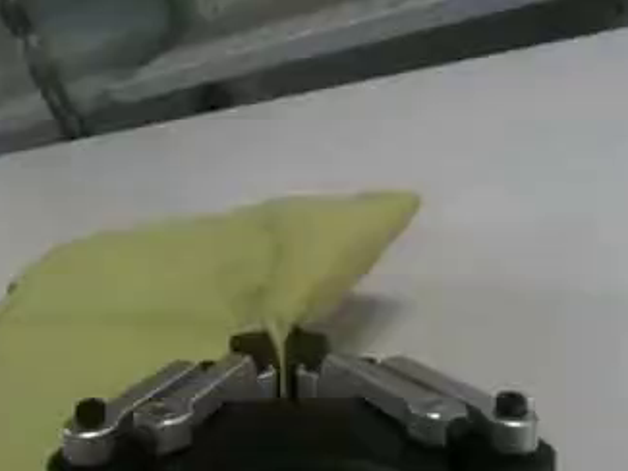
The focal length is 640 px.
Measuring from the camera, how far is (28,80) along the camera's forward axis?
5.219 feet

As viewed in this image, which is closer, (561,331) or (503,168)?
(561,331)

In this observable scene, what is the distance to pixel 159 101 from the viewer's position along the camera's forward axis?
131.1 cm

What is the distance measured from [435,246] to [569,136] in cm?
10.5

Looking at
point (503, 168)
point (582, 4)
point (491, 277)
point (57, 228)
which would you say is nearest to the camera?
point (491, 277)

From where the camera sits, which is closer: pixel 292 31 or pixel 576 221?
pixel 576 221

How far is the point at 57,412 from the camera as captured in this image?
0.879 feet

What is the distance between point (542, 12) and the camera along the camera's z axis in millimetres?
1164

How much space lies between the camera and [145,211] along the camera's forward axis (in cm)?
45.0

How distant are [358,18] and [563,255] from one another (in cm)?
77.9

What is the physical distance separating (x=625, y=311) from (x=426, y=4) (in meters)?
0.771

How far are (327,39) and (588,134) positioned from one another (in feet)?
2.340

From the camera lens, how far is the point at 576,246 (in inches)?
10.53

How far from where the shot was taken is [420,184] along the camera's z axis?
35.3cm

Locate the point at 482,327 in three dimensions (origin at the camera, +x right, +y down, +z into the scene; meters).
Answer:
(0.062, 0.034, 0.246)

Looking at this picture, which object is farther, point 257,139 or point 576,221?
point 257,139

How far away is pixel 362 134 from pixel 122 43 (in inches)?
37.33

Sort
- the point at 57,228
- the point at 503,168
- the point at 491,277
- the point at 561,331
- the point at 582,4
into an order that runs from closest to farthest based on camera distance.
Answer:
1. the point at 561,331
2. the point at 491,277
3. the point at 503,168
4. the point at 57,228
5. the point at 582,4

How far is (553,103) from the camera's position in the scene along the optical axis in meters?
0.381

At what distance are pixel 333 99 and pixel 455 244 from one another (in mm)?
250

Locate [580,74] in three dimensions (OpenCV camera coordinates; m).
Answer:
(0.163, -0.099, 0.402)

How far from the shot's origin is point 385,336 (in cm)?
25.9

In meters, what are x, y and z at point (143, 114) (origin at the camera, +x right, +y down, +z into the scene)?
(-0.344, -0.243, 1.260)
